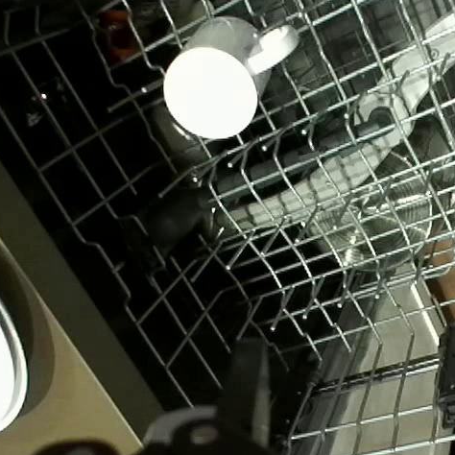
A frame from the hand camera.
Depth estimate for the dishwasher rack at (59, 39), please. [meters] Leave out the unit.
0.710
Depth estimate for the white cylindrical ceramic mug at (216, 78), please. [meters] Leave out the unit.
0.600
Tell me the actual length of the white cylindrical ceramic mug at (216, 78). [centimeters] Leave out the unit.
11.6
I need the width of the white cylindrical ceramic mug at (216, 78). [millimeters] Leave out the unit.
72
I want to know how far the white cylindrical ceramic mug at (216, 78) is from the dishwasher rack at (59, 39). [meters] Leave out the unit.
0.220
